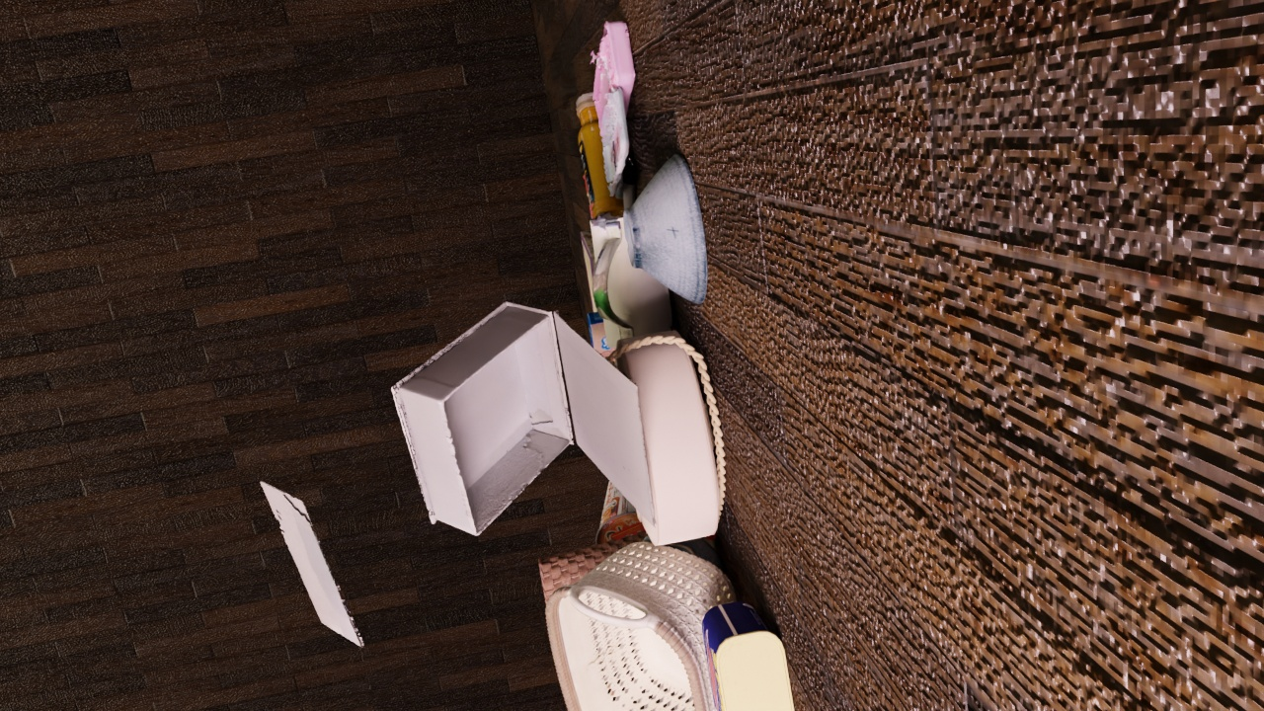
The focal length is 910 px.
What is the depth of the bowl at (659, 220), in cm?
82.1
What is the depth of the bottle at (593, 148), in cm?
124.5
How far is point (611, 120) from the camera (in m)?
1.04
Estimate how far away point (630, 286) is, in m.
0.95
